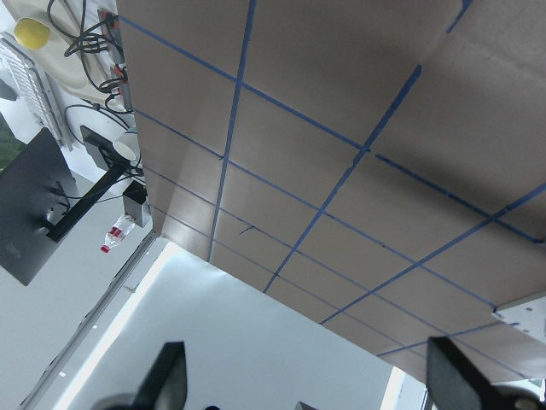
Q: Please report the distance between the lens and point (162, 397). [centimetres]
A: ~11.5 centimetres
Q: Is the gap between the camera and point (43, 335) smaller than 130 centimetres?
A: no
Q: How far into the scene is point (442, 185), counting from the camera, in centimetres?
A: ~64.7 centimetres
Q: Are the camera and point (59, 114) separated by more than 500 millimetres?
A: yes
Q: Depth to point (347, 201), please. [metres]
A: ~0.800 metres
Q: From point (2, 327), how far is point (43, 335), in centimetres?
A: ~23.1 centimetres
